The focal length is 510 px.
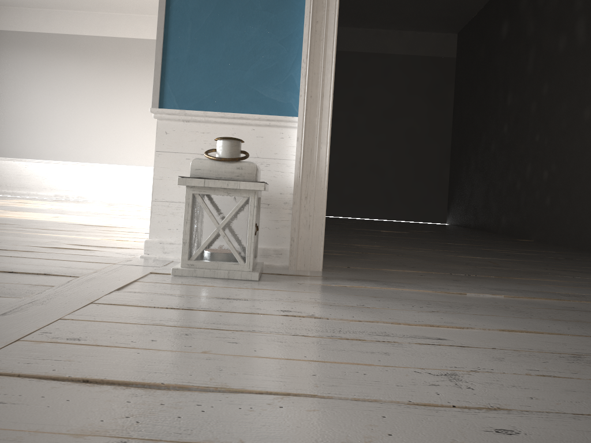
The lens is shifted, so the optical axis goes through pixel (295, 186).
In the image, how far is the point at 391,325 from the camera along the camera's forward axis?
3.91 ft

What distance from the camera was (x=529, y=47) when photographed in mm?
5353

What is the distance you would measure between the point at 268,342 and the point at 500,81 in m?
5.91

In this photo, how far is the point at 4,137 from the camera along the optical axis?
26.5 ft

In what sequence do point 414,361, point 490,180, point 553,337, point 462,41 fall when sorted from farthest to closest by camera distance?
1. point 462,41
2. point 490,180
3. point 553,337
4. point 414,361

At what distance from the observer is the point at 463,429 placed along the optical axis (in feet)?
2.16

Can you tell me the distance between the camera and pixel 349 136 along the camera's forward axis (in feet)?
26.4

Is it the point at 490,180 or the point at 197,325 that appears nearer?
the point at 197,325

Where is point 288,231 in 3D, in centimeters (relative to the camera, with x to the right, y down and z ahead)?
(-3, 18, 201)

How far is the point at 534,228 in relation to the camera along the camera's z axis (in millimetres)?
4974

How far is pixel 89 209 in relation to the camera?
558cm

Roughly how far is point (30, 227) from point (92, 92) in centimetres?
562

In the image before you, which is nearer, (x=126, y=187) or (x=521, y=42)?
(x=521, y=42)

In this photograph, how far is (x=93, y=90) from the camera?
8087 mm

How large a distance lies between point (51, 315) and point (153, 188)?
984mm

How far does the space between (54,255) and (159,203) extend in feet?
1.42

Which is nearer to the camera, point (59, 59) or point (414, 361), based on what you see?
point (414, 361)

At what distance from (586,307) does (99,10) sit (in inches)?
322

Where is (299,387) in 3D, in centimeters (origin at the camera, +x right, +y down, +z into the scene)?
(1, 30, 77)

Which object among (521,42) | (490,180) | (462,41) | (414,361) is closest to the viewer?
(414,361)

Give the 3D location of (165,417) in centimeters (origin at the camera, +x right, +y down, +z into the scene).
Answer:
(-16, 29, 65)

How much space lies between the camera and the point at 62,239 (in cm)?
253

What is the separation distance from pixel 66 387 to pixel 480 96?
22.4ft
